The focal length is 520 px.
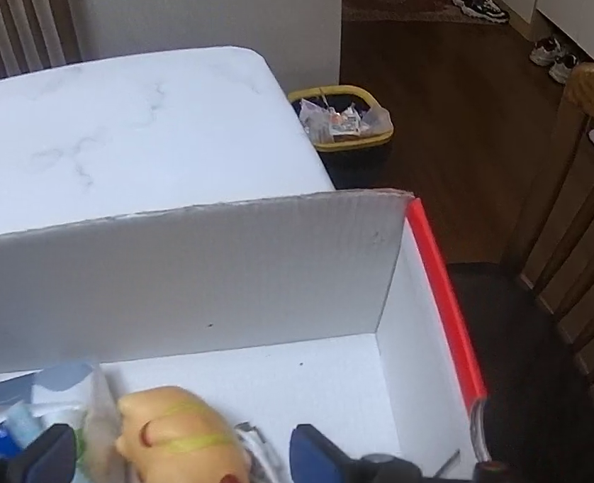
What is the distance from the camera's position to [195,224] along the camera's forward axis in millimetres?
218

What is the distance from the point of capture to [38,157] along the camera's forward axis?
0.41 meters

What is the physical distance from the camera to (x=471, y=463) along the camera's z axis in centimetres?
16.6

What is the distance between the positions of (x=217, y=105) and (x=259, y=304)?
247 mm

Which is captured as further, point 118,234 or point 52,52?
point 52,52

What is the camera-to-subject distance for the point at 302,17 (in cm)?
119.3

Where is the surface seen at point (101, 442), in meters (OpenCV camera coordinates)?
(-0.087, 0.091, 0.216)

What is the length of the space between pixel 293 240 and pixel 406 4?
246.6 cm

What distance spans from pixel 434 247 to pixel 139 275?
13.1 centimetres

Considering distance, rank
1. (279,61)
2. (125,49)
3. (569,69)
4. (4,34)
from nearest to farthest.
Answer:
(4,34) → (125,49) → (279,61) → (569,69)

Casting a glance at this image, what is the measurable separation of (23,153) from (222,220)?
28.8cm

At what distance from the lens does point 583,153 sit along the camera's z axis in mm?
1686

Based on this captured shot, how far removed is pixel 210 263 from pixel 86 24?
1.06 m

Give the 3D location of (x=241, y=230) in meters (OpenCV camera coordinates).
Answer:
(-0.024, -0.005, 0.225)

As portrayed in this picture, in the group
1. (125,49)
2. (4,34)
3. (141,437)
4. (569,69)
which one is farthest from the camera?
(569,69)

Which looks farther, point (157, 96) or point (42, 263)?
point (157, 96)

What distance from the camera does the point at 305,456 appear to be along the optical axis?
0.12 m

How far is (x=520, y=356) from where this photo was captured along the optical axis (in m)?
0.66

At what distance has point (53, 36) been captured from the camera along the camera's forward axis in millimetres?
1028

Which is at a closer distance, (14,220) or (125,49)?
(14,220)

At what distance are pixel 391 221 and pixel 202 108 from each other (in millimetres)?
271

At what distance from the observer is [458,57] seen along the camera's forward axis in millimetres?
2074

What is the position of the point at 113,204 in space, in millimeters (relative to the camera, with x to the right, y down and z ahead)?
(-132, -29, 369)
